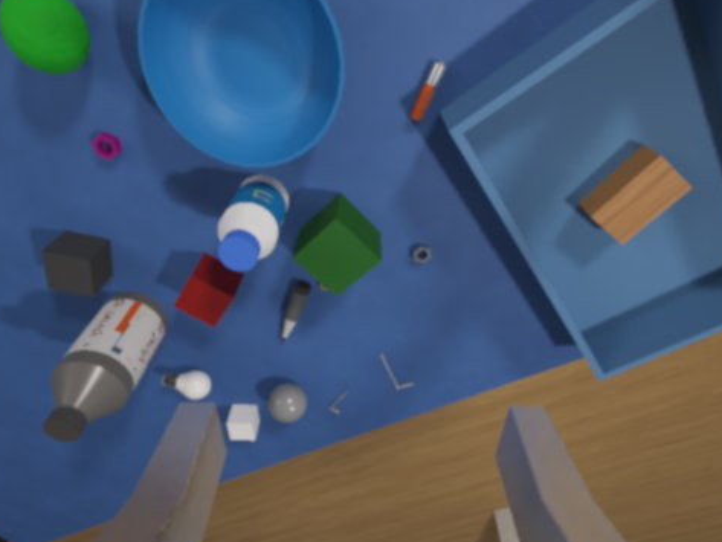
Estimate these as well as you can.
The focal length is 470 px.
In this image, the depth of the battery seen at (x=428, y=90) is roughly 37.4 cm.
In this image, the cube seen at (x=338, y=245) sits on the gripper's left.
The cube seen at (x=209, y=290) lies to the gripper's left.
For the fingertips to be even with the bowl seen at (x=240, y=52), the arm must advance 34.1 cm.
The gripper's remaining advance to be level with the nut seen at (x=422, y=257) is 33.8 cm.
Right now, the ball seen at (x=43, y=29) is 37.0 cm from the gripper tips.
